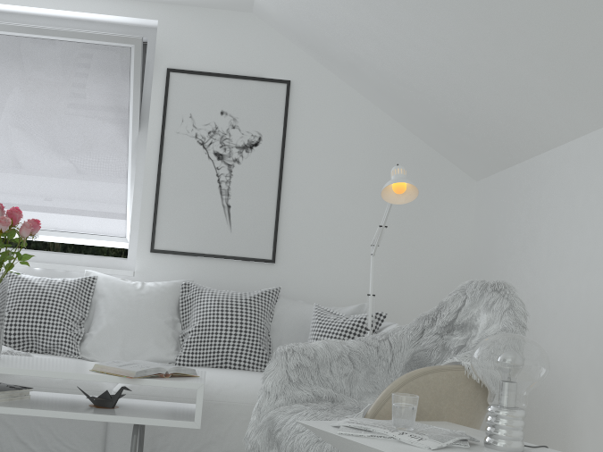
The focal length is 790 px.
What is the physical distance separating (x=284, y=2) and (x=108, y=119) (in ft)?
4.15

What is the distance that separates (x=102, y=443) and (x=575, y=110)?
7.94 feet

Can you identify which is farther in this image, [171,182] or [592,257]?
[171,182]

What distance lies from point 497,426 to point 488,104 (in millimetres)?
2157

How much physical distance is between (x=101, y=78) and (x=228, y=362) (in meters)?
1.86

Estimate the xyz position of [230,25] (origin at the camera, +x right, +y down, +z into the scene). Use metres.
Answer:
(-0.41, -1.17, 4.68)

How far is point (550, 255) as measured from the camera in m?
3.61

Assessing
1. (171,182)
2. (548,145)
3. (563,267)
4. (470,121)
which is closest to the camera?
(563,267)

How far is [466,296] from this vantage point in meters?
2.93

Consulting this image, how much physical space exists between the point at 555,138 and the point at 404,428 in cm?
207

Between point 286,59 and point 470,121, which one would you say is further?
point 286,59

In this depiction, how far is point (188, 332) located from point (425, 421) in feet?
6.06

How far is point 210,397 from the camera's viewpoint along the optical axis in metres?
3.44

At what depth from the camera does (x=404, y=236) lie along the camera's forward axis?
4684mm

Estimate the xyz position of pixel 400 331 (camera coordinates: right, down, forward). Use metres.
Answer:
(0.37, 0.40, 3.00)

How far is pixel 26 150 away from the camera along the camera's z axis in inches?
187

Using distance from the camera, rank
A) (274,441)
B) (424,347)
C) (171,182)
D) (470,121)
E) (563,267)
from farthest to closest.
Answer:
1. (171,182)
2. (470,121)
3. (563,267)
4. (424,347)
5. (274,441)

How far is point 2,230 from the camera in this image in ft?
9.03

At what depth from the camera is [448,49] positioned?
11.5ft

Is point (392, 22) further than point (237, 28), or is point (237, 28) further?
point (237, 28)

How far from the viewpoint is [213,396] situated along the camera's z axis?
3.45 metres

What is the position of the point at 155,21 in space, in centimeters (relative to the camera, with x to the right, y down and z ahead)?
(-85, -119, 467)

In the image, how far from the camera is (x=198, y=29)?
183 inches
